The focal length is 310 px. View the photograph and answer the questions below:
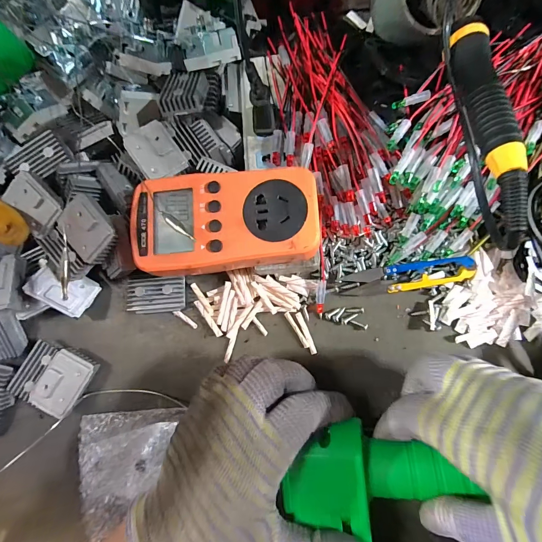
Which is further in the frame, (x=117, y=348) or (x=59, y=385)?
(x=117, y=348)

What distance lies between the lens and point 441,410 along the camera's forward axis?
0.511ft

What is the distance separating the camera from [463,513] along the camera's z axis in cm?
15.4

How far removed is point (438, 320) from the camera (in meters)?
0.24

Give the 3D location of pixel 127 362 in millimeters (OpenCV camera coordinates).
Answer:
(-123, 78, 264)

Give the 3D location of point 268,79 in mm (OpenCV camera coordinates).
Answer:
(-2, -158, 254)

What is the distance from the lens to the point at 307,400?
0.18 meters

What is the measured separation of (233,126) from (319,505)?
27.5 cm

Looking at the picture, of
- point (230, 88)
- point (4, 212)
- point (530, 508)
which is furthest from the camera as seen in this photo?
point (230, 88)

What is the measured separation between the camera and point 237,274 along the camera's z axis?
25.7cm

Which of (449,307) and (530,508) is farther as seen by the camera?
(449,307)

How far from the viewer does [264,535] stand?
166 mm

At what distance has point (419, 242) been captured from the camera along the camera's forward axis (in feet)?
0.78

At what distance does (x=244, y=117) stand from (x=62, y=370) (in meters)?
0.25

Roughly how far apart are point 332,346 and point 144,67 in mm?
261

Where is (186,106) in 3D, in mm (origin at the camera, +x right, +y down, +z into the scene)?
(-63, -123, 232)

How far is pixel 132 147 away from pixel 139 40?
7.4 cm

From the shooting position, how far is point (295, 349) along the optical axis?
0.25m

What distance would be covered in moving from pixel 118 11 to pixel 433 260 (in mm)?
303

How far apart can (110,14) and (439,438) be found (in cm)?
34.2

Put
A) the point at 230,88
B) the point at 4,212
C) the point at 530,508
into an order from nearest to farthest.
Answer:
the point at 530,508, the point at 4,212, the point at 230,88

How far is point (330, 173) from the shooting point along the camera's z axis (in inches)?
9.27

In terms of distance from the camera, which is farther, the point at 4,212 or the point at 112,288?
the point at 112,288
